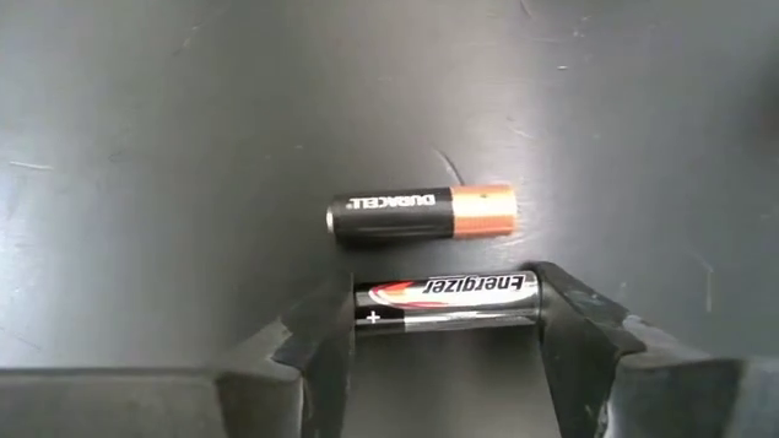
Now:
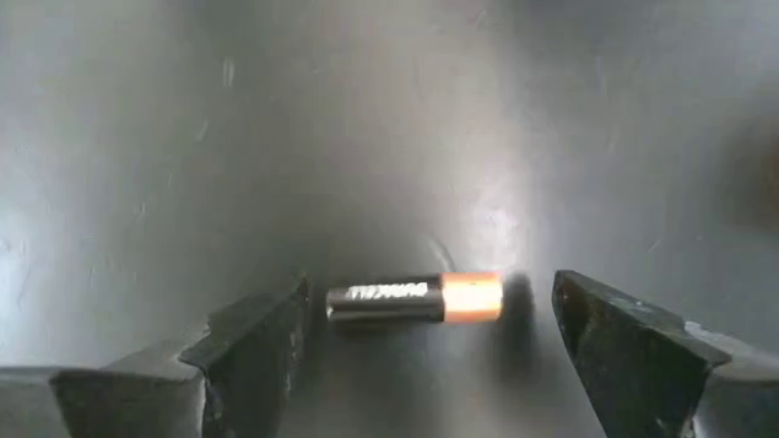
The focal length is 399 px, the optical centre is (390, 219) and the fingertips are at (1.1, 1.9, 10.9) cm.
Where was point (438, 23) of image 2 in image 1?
out of view
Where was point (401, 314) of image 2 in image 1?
[407, 226]
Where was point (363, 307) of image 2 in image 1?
[367, 217]
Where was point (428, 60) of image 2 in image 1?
out of view
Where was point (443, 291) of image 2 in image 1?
[452, 203]
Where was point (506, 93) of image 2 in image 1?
out of view
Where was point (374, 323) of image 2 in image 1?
[378, 233]
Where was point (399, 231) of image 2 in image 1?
[400, 145]
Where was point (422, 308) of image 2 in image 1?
[430, 219]
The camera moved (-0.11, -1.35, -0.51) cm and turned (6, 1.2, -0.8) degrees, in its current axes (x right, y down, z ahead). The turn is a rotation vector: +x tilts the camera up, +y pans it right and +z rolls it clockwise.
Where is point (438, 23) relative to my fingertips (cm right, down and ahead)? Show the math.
Same point in image 1: out of view, so can't triangulate
Depth by eye ≈ 14.8 cm
Right of the camera = (x - centre x) × depth / focal length = (438 - 390) × 14.8 / 399 = 1.8 cm
Down from the camera = (y - centre y) × depth / focal length = (23 - 219) × 14.8 / 399 = -7.3 cm
Offset = (right, down, depth) - fingertips = (1.8, -7.3, 14.8) - (1.1, 1.9, 10.9) = (0.7, -9.2, 3.9) cm
Between the fingers? no
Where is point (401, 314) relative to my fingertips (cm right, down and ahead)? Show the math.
Same point in image 1: (407, 226)
Lens distortion: small
With the camera's turn undone = (407, 226) rotated by (-6, -1.2, 0.8) degrees = (398, 268)
Shift in y = 268 - 314 = -46 px
Pixels from centre = 268 - 219 = 49 px
Depth = (focal length × move down - pixels from centre × move ahead) / shift = (399 × (-1.35) - 49 × (-0.51)) / (-46) = (-538.65 - (-24.99)) / (-46) = -513.66 / (-46) = 11.2 cm
Right of the camera = (x - centre x) × depth / focal length = (401 - 390) × 11.2 / 399 = 0.3 cm
Down from the camera = (y - centre y) × depth / focal length = (314 - 219) × 11.2 / 399 = 2.7 cm
Offset = (right, down, depth) - fingertips = (0.3, 2.7, 11.2) - (1.1, 1.9, 10.9) = (-0.8, 0.8, 0.3) cm
Between the fingers? yes
